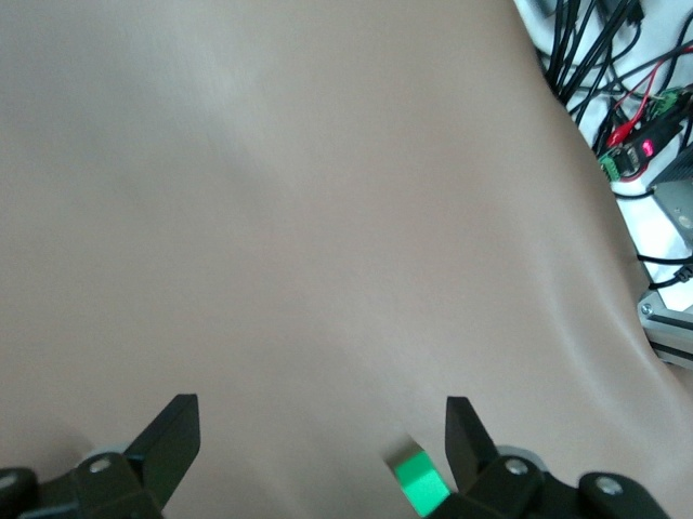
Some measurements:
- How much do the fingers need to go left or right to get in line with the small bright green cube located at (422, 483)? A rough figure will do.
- right 8 cm
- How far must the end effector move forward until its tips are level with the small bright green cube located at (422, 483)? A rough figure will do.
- around 22 cm
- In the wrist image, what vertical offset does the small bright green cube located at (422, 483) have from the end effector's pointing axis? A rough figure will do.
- down 16 cm
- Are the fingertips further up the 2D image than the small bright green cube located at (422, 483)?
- yes
